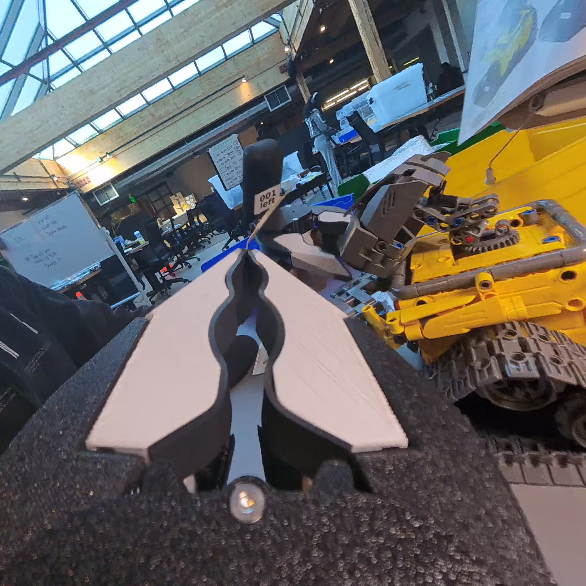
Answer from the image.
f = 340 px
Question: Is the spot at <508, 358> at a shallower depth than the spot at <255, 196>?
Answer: yes

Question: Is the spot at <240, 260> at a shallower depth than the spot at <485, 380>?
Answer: yes

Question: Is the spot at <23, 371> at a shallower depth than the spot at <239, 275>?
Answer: no

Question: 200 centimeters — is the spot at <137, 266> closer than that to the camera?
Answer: no

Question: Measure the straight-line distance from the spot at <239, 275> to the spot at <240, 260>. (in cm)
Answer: 0.7

